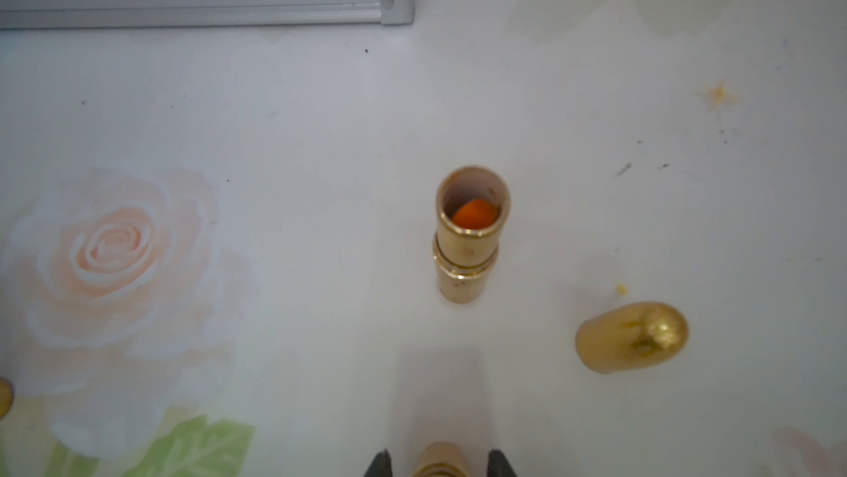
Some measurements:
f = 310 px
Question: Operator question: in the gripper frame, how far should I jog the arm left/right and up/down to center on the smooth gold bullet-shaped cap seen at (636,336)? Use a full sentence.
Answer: The alignment correction needed for the smooth gold bullet-shaped cap seen at (636,336) in the end effector's frame is 55 millimetres to the right and 37 millimetres up.

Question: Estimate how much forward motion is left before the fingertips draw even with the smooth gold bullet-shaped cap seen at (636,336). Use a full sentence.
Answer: The forward distance from the fingertips along the gripper's axis to the smooth gold bullet-shaped cap seen at (636,336) is 10 millimetres.

